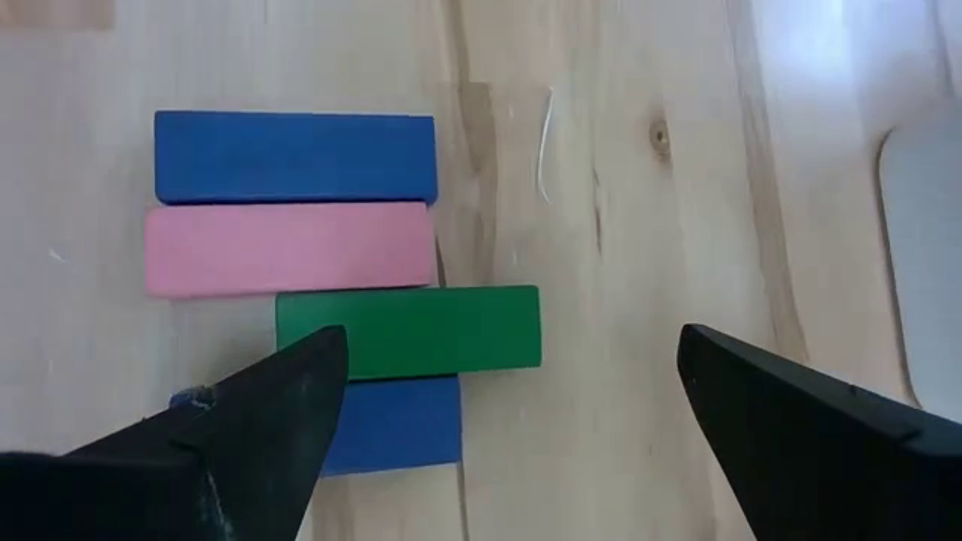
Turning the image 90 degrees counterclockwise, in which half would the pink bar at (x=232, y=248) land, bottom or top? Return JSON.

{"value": "bottom"}

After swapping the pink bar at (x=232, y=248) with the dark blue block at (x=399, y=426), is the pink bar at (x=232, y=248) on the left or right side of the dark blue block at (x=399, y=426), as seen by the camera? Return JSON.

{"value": "right"}

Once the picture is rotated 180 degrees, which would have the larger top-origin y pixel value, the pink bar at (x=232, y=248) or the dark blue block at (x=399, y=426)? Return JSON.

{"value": "the pink bar"}

